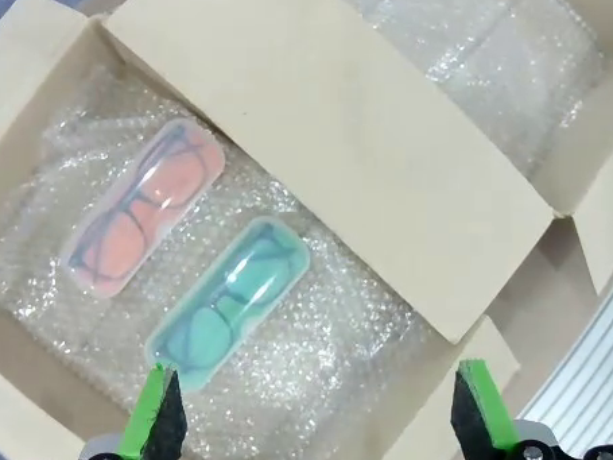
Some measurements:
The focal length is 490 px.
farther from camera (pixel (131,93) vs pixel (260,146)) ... pixel (131,93)
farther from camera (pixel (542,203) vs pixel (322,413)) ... pixel (322,413)
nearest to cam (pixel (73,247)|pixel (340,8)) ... pixel (340,8)
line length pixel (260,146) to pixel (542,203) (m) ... 0.214
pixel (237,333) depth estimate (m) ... 0.391
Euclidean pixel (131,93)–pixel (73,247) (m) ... 0.144
